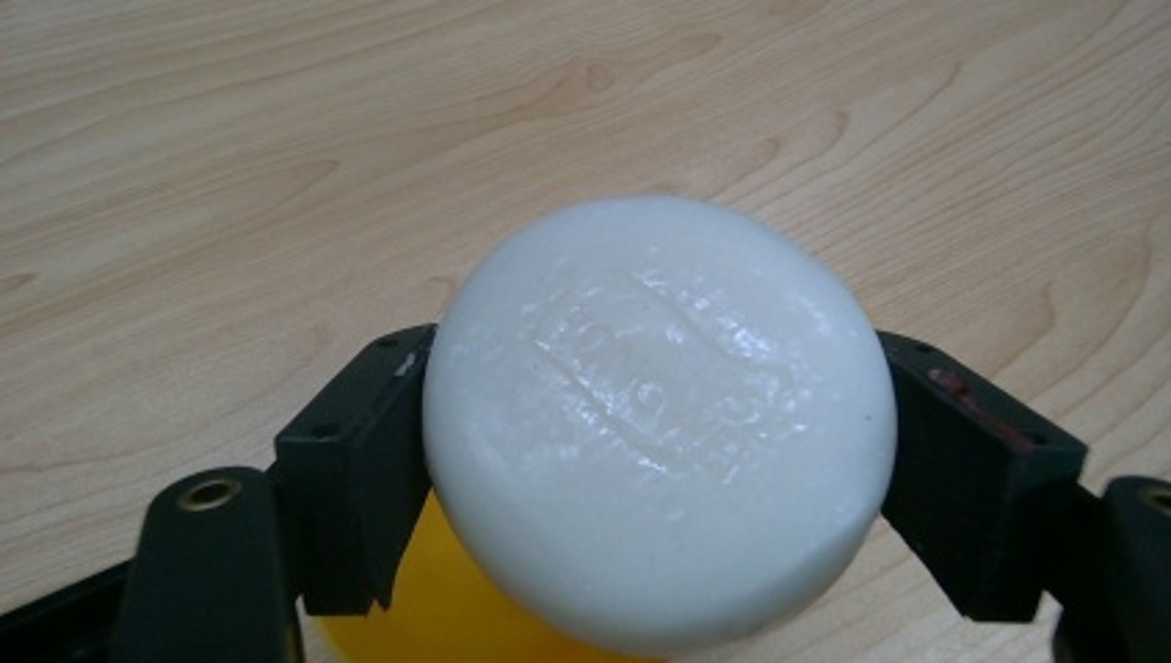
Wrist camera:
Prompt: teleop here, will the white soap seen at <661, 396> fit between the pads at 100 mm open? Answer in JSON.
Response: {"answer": true}

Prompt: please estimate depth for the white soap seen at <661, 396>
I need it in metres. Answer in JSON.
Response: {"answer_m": 0.074}

